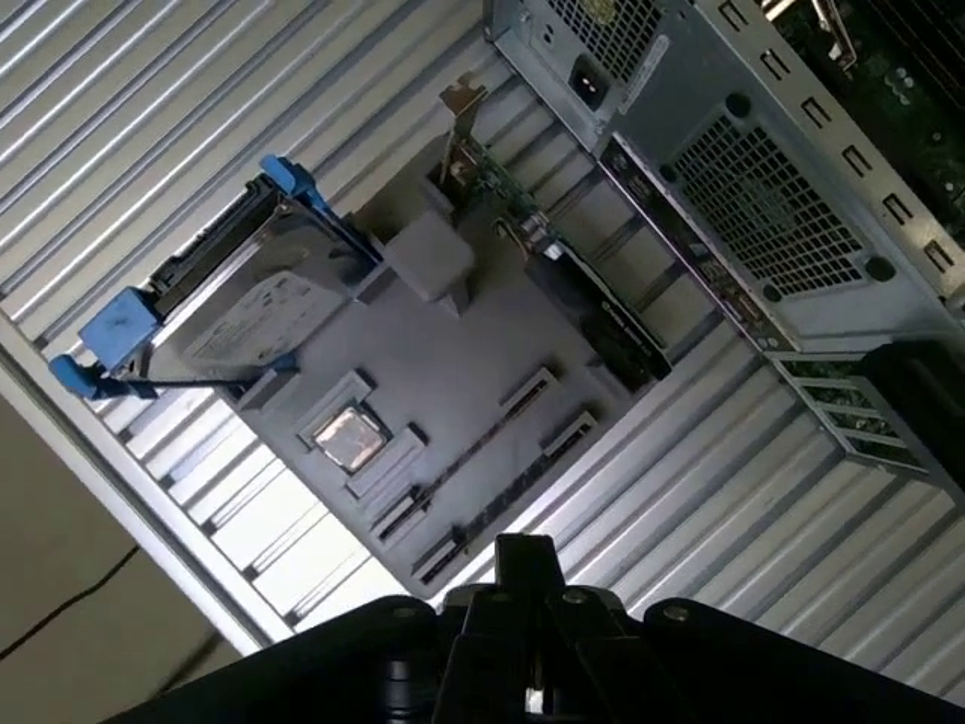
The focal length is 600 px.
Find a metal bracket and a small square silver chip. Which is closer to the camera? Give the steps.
Metal bracket: at (459, 109), depth ≈ 24.9 cm
Small square silver chip: at (350, 438), depth ≈ 36.3 cm
Comparison: 24.9 < 36.3
Closer: metal bracket
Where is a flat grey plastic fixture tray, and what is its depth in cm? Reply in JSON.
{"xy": [469, 355], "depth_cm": 36.9}
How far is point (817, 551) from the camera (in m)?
0.380
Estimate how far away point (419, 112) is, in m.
0.374
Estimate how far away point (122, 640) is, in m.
1.198
